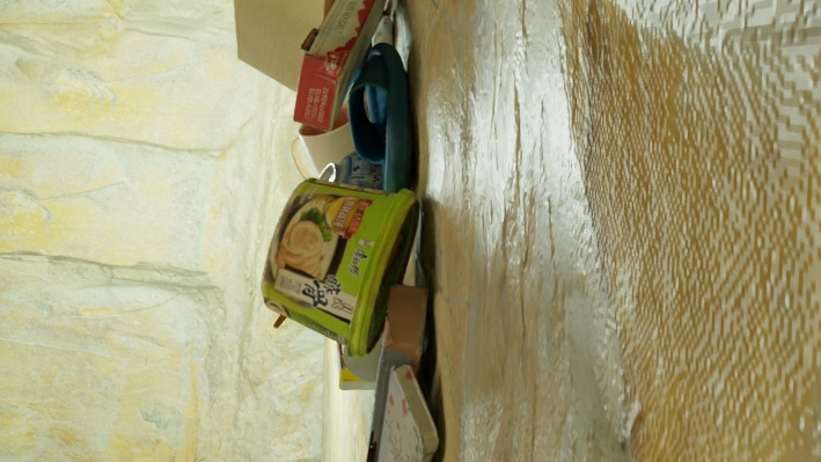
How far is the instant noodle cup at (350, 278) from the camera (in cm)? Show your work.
Edge pixels: (406, 189), (346, 355)
Real span: about 14.8 cm
Span in pixels = sqrt((406 - 346)^2 + (355 - 189)^2) = 177 px
Focal length: about 1060 px
Distance from the camera = focal length * real span / span in pixels = 1060 * 14.8 / 177 = 88.6 cm
